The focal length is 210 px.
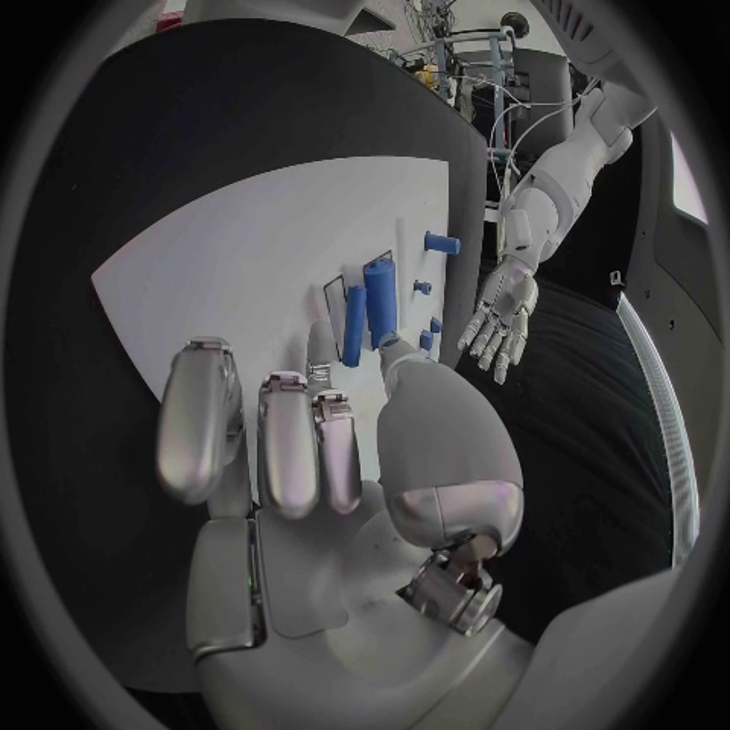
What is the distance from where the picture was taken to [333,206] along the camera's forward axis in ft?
0.439

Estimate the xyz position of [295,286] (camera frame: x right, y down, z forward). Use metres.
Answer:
(-0.044, -0.042, 0.132)

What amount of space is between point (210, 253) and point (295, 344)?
78 mm

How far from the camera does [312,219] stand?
0.410 feet

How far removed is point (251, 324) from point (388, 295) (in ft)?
0.341

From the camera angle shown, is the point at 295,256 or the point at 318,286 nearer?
the point at 295,256

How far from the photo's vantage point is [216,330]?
0.098m

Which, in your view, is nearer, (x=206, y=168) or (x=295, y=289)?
(x=206, y=168)

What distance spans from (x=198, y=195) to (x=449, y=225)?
355 mm

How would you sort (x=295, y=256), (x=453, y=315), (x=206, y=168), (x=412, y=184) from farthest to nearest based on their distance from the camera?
(x=453, y=315) → (x=412, y=184) → (x=295, y=256) → (x=206, y=168)

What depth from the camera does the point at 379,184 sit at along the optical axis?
6.29 inches

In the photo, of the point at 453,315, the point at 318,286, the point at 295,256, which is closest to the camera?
the point at 295,256

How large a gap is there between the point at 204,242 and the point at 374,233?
0.140m

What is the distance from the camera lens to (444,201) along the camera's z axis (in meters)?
0.265

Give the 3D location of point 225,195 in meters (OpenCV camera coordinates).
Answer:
(-0.071, -0.071, 0.080)

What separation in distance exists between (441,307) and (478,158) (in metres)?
0.359

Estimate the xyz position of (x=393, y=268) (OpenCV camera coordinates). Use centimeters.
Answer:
(2.7, -6.3, 16.0)

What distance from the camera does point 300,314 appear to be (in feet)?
0.464

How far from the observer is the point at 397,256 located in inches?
8.14

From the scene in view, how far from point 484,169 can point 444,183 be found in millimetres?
357

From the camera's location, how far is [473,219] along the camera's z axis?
421mm

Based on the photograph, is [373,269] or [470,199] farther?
[470,199]

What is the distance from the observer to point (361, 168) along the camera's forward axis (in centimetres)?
14.0
